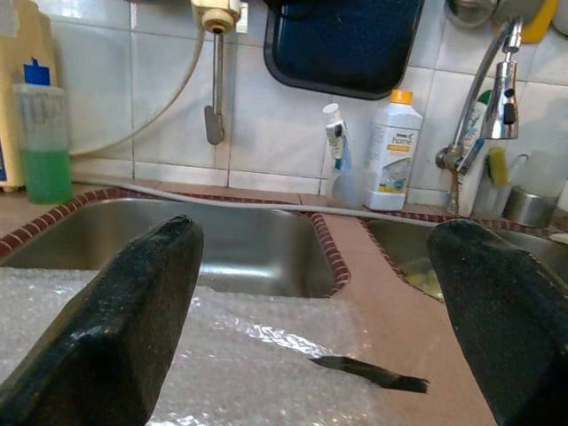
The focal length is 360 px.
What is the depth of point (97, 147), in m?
0.68
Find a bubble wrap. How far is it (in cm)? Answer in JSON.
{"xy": [205, 354], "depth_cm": 25.4}
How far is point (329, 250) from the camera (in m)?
0.50
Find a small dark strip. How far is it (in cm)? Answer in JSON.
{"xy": [369, 372], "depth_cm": 26.7}
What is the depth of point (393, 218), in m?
0.64
